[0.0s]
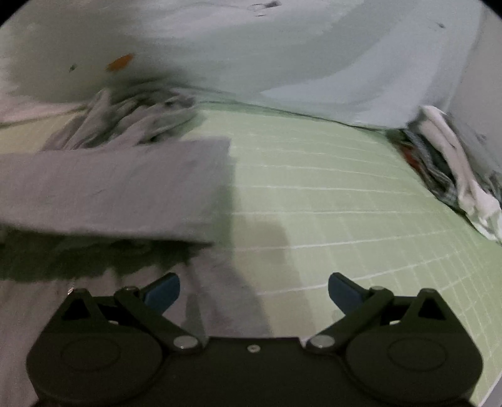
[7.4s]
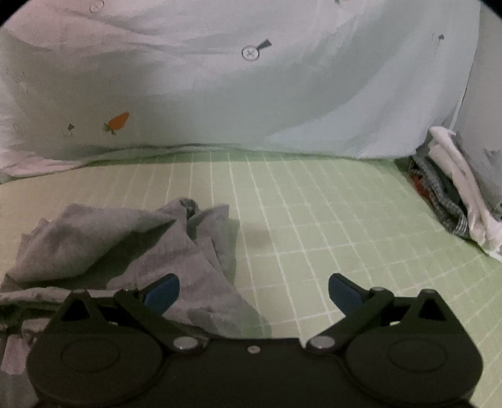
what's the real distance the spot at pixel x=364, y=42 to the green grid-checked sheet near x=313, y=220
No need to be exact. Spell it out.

thirty-five centimetres

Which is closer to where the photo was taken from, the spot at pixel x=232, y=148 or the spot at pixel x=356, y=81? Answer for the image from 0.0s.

the spot at pixel x=232, y=148

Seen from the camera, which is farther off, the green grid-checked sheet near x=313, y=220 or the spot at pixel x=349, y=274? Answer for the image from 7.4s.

the green grid-checked sheet near x=313, y=220

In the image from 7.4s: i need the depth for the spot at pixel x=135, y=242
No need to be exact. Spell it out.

twenty-two centimetres

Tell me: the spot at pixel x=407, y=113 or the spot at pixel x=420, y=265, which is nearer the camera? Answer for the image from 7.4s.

the spot at pixel x=420, y=265

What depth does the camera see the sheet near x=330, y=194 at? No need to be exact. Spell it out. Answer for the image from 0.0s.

thirty centimetres

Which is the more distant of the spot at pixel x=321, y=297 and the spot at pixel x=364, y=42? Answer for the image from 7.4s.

the spot at pixel x=364, y=42

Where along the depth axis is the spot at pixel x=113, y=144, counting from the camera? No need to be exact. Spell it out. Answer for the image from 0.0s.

twenty-five centimetres

